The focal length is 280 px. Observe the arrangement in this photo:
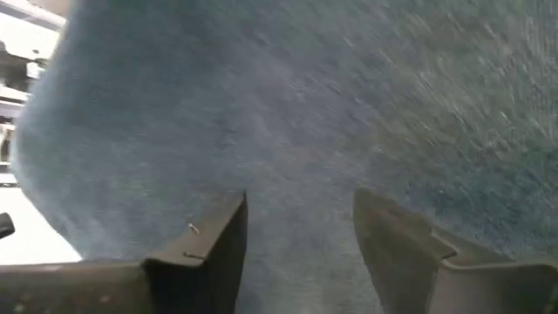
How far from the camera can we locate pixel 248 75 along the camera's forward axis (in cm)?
14.5

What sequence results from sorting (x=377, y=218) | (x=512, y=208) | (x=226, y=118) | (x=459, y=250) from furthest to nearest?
(x=226, y=118), (x=512, y=208), (x=377, y=218), (x=459, y=250)

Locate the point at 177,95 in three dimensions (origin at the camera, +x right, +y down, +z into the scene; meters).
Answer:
(-0.055, -0.034, 0.157)

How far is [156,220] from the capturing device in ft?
0.547

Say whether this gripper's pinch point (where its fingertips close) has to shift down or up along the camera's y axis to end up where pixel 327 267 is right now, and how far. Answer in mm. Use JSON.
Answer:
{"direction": "down", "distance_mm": 35}

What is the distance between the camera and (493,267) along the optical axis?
48 millimetres

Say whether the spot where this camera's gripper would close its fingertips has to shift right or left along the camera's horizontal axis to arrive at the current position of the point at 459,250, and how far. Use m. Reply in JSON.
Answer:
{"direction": "right", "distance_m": 0.031}

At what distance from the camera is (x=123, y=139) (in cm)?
17.0

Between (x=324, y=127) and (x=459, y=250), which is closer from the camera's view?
(x=459, y=250)

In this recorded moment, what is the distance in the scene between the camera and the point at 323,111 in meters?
0.136

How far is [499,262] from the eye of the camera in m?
0.059

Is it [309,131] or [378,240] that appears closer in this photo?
[378,240]

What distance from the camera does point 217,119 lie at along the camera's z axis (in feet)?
0.504

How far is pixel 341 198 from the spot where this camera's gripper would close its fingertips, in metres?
0.035

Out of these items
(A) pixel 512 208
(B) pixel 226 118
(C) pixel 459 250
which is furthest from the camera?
(B) pixel 226 118

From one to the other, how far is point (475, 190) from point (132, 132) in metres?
0.180

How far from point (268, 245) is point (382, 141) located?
0.076 metres

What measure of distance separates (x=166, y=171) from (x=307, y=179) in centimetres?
8.2

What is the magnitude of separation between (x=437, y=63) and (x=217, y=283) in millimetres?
119

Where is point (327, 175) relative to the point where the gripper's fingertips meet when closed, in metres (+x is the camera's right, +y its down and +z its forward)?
(0.014, -0.009, 0.029)

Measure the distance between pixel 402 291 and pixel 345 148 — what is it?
73 mm

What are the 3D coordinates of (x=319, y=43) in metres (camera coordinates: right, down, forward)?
(0.020, -0.053, 0.131)

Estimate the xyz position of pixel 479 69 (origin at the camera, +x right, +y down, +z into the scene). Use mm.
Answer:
(83, -36, 114)

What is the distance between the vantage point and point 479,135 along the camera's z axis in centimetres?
11.7

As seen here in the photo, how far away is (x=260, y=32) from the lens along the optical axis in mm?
137

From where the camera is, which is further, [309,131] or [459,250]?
[309,131]

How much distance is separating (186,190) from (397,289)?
12.1 centimetres
